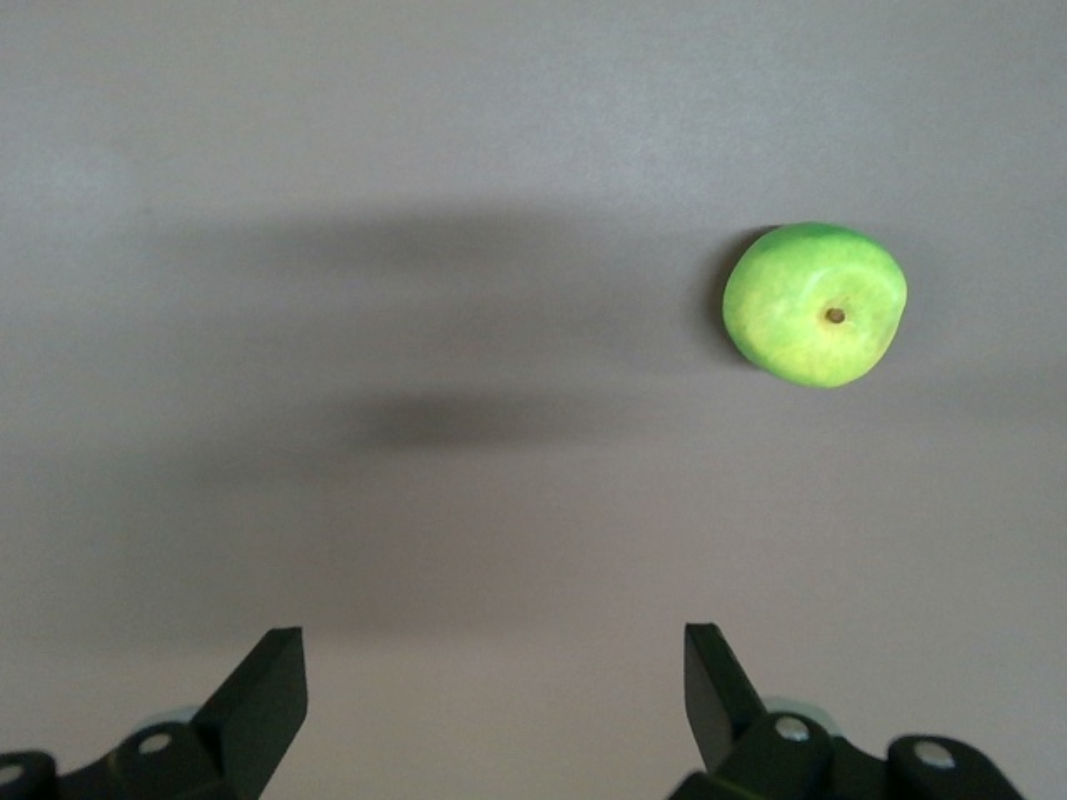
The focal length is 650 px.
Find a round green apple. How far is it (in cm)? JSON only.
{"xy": [817, 292], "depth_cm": 29.4}
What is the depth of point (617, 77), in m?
0.325
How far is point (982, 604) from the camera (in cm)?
41.8
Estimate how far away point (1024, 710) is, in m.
0.444
